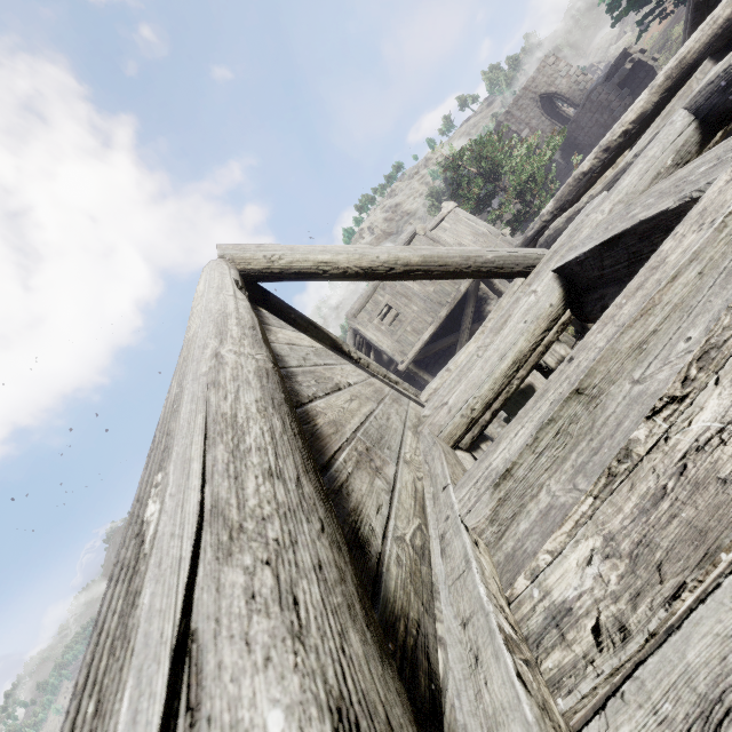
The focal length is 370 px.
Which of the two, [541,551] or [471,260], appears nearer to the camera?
[541,551]

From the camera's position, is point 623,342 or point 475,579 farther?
point 623,342

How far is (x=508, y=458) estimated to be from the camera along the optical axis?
164 centimetres

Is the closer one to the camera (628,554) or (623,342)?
(628,554)

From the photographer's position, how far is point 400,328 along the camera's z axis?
567 inches

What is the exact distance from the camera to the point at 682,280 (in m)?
1.51

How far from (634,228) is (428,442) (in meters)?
2.25

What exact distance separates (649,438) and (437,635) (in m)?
0.93

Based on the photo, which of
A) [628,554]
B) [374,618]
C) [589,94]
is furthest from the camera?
[589,94]

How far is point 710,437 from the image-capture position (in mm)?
1011

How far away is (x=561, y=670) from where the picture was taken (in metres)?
0.93

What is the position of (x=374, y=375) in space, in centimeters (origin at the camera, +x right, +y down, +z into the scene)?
(14, 16, 616)

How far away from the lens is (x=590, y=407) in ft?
5.09

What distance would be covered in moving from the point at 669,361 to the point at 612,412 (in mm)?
257

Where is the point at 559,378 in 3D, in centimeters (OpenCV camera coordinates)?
(94, 6, 177)

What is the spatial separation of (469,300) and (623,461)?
13.9 meters

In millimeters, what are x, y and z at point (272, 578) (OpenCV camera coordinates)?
(-134, 304, 525)

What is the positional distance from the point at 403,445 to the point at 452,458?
40 centimetres

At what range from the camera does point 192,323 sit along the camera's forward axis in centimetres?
197

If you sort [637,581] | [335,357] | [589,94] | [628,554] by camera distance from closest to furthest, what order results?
[637,581] < [628,554] < [335,357] < [589,94]

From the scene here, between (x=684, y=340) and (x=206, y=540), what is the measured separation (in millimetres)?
1601

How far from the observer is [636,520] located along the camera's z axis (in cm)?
104

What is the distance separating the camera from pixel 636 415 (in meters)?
1.26
